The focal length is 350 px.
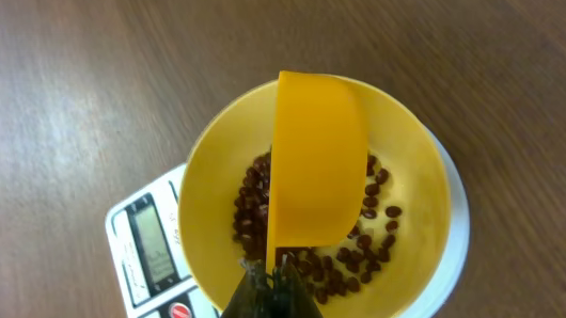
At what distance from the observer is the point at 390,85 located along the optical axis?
25.3 cm

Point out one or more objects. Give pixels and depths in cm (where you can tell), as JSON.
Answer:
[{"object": "yellow scoop", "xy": [315, 164]}, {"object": "bowl", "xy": [218, 174], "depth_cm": 18.1}, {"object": "beans", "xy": [365, 254], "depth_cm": 17.6}]

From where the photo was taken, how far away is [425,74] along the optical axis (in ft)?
0.820

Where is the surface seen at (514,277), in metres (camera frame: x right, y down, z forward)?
(0.130, 0.067, 0.197)

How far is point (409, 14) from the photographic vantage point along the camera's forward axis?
0.270 m

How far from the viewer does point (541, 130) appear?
8.68 inches

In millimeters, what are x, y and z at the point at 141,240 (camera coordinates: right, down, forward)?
(-96, 55, 234)

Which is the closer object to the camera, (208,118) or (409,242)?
(409,242)

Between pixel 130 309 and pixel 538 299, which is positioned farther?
pixel 130 309

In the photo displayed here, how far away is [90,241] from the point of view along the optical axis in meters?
0.263

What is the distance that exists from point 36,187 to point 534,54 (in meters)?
0.400

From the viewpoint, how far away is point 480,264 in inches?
7.98

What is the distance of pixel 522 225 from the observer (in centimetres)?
20.5

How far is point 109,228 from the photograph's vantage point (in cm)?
24.5

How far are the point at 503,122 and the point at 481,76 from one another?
3.7cm

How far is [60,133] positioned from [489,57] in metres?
0.355

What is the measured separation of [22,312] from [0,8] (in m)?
0.348

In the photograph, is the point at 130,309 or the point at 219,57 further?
the point at 219,57
